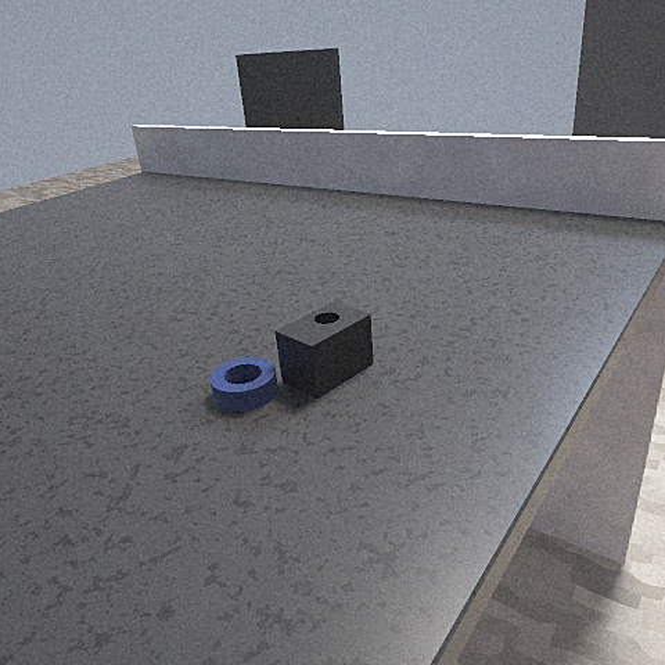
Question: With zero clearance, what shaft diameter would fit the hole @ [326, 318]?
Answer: Roughly 0.022 meters.

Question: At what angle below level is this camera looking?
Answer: Roughly 27 degrees.

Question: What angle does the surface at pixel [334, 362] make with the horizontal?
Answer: Roughly 90 degrees.

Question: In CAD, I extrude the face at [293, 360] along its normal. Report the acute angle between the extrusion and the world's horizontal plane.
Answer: Roughly 0 degrees.

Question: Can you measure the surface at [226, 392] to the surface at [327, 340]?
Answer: Roughly 0.091 meters.

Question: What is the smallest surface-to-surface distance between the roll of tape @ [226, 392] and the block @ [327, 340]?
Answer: Roughly 0.005 meters.

